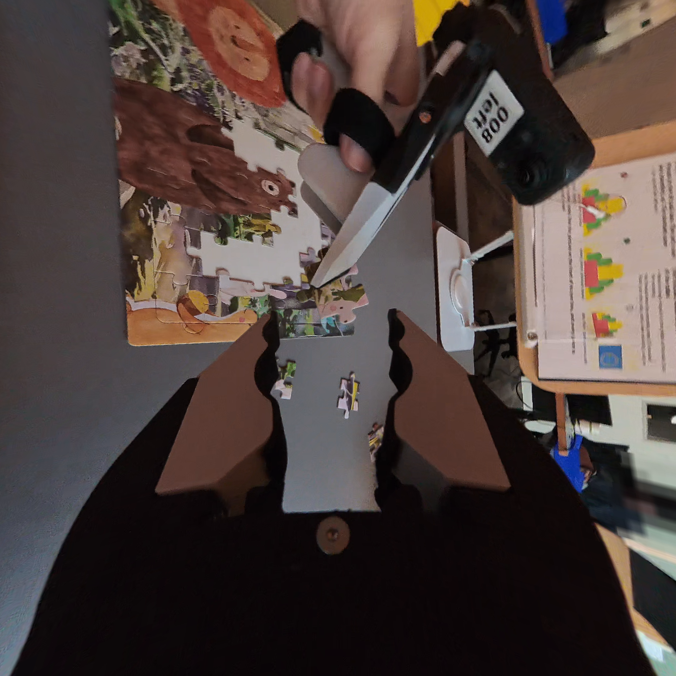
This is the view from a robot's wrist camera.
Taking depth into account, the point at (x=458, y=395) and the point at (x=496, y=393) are 132.8 in apart.
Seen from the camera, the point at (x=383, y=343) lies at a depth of 14.8 in.
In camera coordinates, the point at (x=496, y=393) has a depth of 117.4 in.
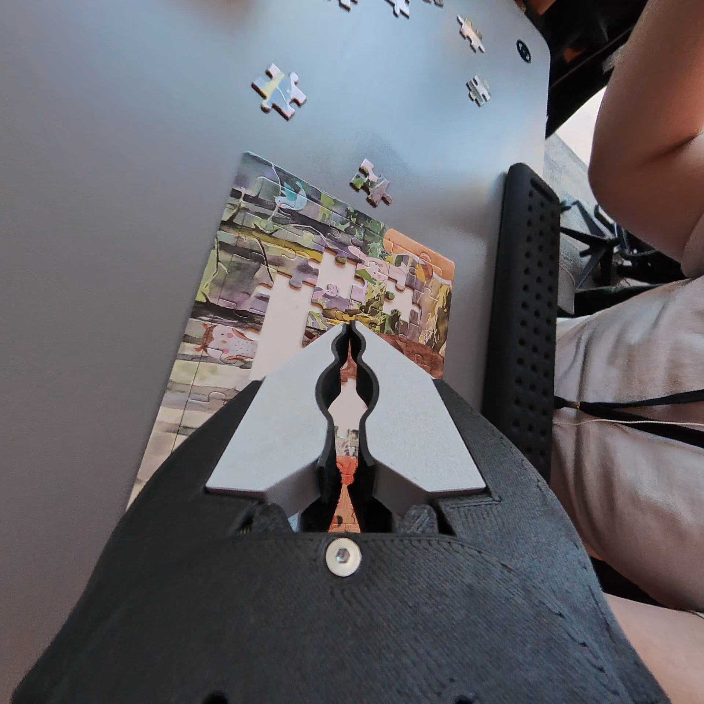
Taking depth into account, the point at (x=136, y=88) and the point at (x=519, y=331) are 14.6 in apart.
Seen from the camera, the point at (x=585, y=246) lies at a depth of 76.1 in.
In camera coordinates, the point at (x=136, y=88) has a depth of 7.5 in.
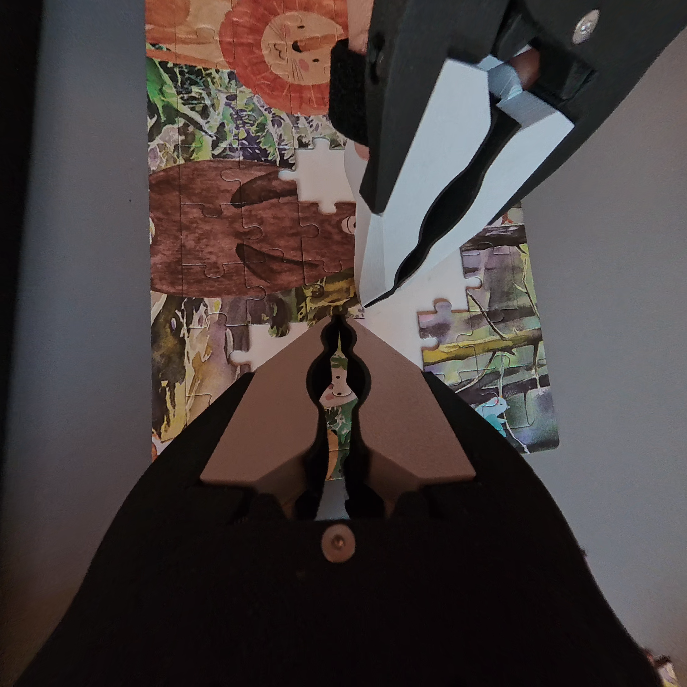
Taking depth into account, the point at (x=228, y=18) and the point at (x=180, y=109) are 2.6 in apart.
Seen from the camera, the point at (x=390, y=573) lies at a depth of 1.8 in.
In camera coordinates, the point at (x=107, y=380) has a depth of 5.5 in.
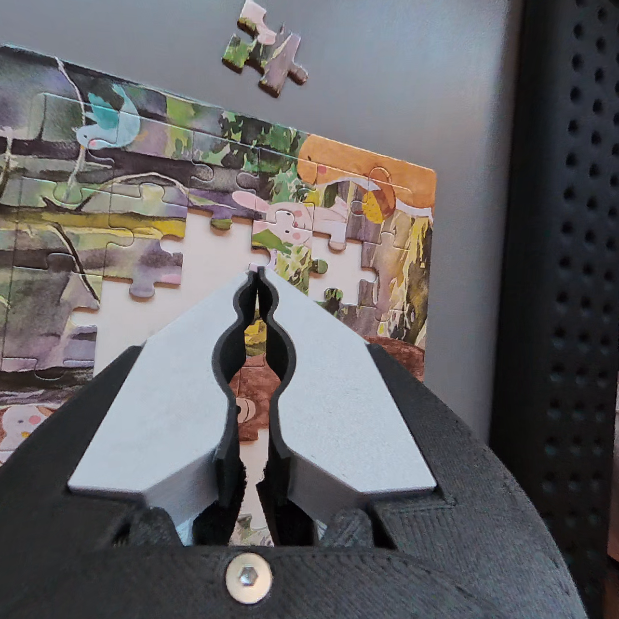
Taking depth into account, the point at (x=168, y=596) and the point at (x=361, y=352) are 2.5 in apart.
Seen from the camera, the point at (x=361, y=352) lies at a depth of 3.8 in.
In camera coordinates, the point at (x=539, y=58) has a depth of 10.4 in.
